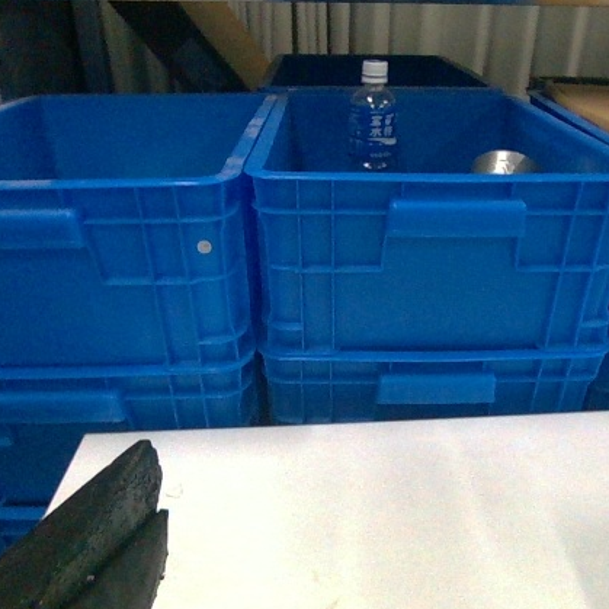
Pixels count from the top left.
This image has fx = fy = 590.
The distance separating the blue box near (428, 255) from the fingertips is 0.378 meters.
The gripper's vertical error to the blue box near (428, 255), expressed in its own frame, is 0.114 meters down.
